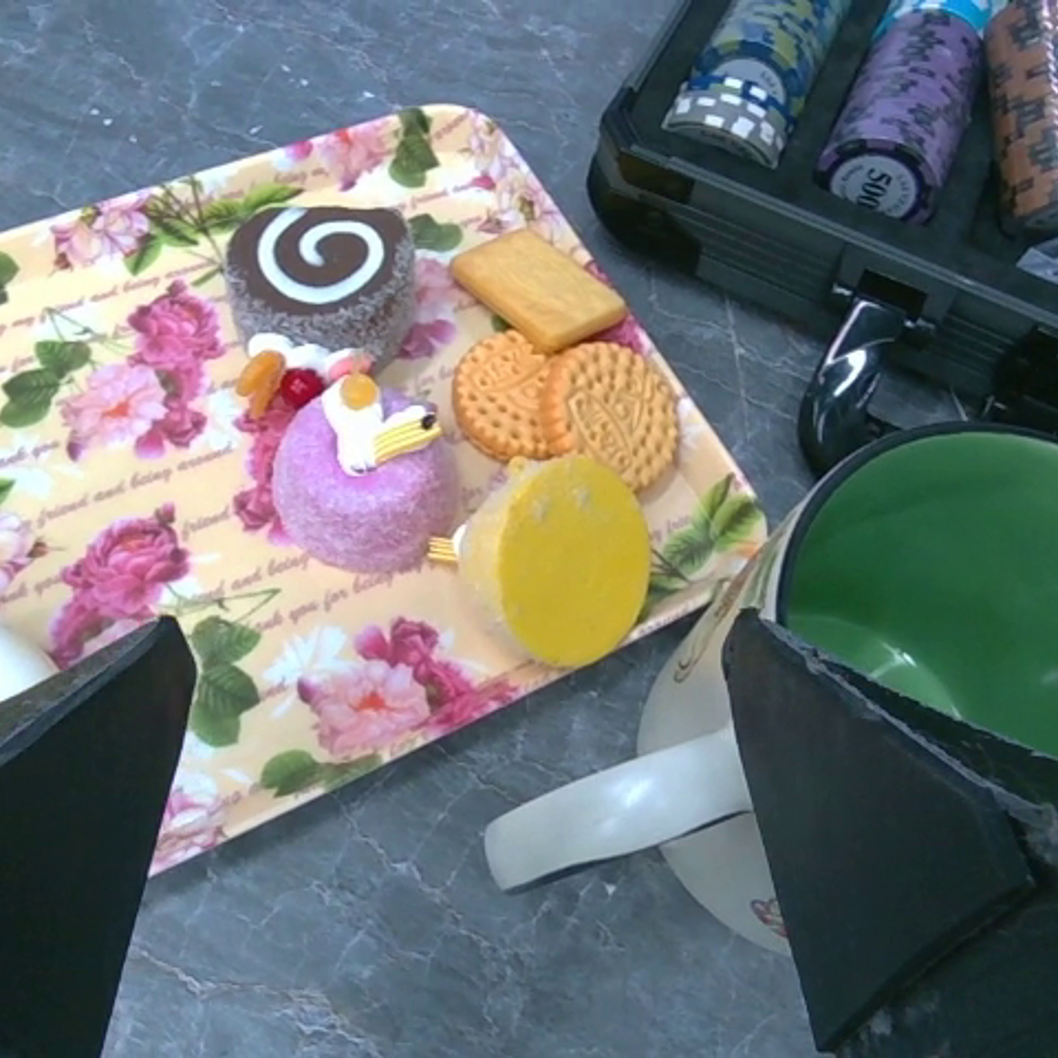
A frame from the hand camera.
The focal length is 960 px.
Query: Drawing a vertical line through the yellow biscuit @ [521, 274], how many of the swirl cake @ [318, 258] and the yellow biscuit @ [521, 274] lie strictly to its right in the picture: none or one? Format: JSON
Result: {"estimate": "none"}
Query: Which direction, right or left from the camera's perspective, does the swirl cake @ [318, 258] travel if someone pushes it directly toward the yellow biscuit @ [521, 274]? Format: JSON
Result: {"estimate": "right"}
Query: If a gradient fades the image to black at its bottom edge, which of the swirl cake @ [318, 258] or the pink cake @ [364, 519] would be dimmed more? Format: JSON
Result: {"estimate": "the pink cake"}
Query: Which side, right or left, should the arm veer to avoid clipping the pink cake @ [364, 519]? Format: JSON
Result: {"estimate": "right"}
